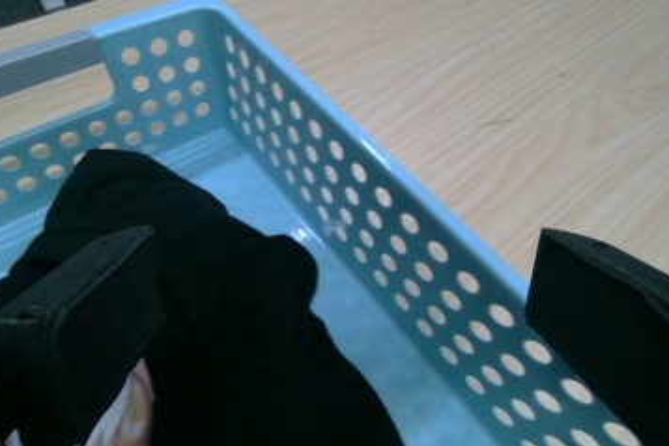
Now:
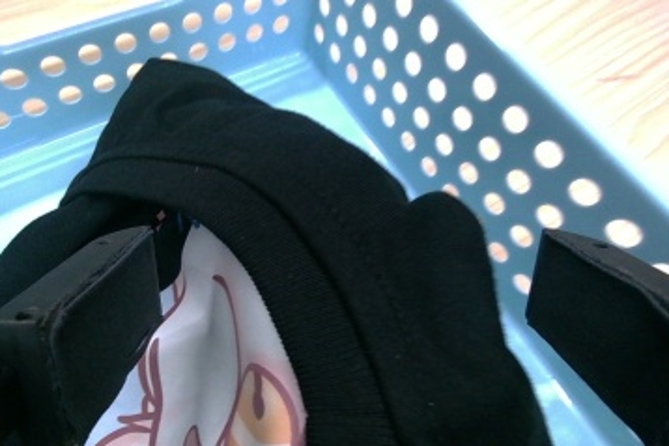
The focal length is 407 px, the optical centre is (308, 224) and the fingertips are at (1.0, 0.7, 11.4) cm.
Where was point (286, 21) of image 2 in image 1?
[207, 106]
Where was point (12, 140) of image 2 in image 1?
out of view
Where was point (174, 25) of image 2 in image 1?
[109, 121]
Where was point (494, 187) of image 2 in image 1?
[363, 225]
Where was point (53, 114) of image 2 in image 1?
[13, 200]
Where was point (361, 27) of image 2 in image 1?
[257, 108]
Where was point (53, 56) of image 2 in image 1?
[9, 156]
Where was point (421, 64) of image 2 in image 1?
[298, 136]
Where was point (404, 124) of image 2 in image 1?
[300, 181]
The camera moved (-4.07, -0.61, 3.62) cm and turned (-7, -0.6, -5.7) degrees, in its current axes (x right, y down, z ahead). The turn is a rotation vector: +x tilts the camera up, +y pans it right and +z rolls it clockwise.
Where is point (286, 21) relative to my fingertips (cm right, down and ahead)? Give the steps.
In image 1: (207, 106)
Lens distortion: small
Without the rotation = (207, 106) rotated by (7, 0.6, 5.7) degrees = (222, 40)
Shift in x = 222 - 286 = -64 px
Pixels from centre = 222 - 308 = -86 px
Depth = (focal length * move right - pixels from centre * move ahead) / shift = (407 * (-4.07) - (-86) * 3.62) / (-64) = (-1656.49 - (-311.32)) / (-64) = -1345.17 / (-64) = 21.0 cm
Right of the camera = (x - centre x) * depth / focal length = (286 - 308) * 21.0 / 407 = -1.1 cm
Down from the camera = (y - centre y) * depth / focal length = (21 - 224) * 21.0 / 407 = -10.5 cm
From the fingertips = (right, down, depth) - fingertips = (-1.1, -10.5, 21.0) - (1.0, 0.7, 11.4) = (-2.1, -11.2, 9.6) cm
Would the fingertips close on that exact spot? no
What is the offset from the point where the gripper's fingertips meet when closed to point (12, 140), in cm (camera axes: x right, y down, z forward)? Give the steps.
In image 1: out of view, so can't triangulate
Depth ~ 17.9 cm
Right of the camera ~ -13.2 cm
Down from the camera ~ -3.7 cm
From the fingertips = (right, down, depth) - fingertips = (-13.2, -3.7, 17.9) - (1.0, 0.7, 11.4) = (-14.2, -4.4, 6.5) cm
Would the fingertips close on that exact spot? no
